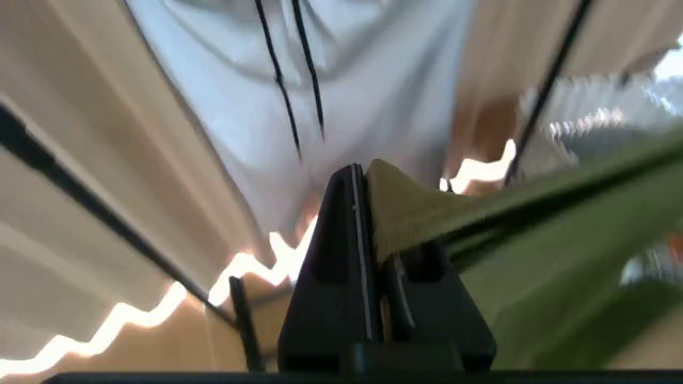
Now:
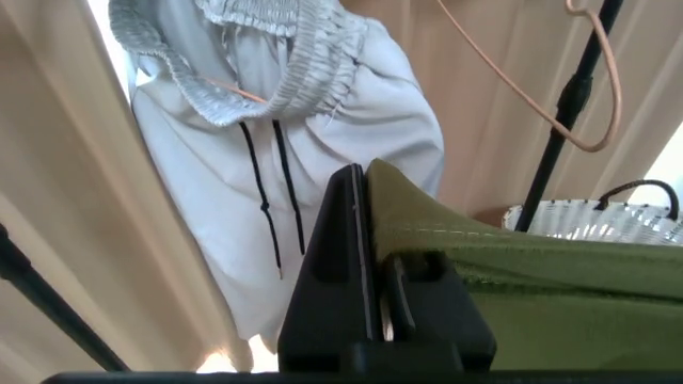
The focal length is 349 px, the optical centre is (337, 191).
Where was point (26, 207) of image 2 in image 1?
[33, 111]
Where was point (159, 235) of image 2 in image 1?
[171, 136]
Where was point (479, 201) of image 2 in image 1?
[493, 86]
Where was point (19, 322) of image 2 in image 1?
[58, 227]
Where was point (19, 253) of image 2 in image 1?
[42, 146]
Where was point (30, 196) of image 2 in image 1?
[35, 98]
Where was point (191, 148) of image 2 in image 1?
[191, 30]
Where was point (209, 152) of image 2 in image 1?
[211, 31]
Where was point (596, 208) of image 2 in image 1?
[617, 85]
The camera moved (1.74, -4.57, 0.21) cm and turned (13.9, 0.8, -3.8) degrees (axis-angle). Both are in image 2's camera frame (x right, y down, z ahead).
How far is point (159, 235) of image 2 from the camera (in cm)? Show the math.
In image 1: (171, 136)
Lens distortion: small
Corrected for the turn = (171, 136) rotated by (-13.9, -0.8, 3.8) degrees = (168, 210)
Disparity in y = 210 - 235 = -25 px
Pixels from centre = 210 - 191 = 19 px
Depth = (focal length * move down - pixels from centre * move ahead) / disparity = (349 * (-4.57) - 19 * 0.21) / (-25) = (-1594.93 - 3.99) / (-25) = -1598.92 / (-25) = 64.0 cm
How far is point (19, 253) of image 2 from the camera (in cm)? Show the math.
In image 1: (42, 146)
Lens distortion: small
Corrected for the turn = (42, 146) rotated by (-13.9, -0.8, 3.8) degrees = (37, 211)
Disparity in y = 211 - 253 = -42 px
Pixels from centre = 211 - 191 = 20 px
Depth = (focal length * move down - pixels from centre * move ahead) / disparity = (349 * (-4.57) - 20 * 0.21) / (-42) = (-1594.93 - 4.2) / (-42) = -1599.13 / (-42) = 38.1 cm
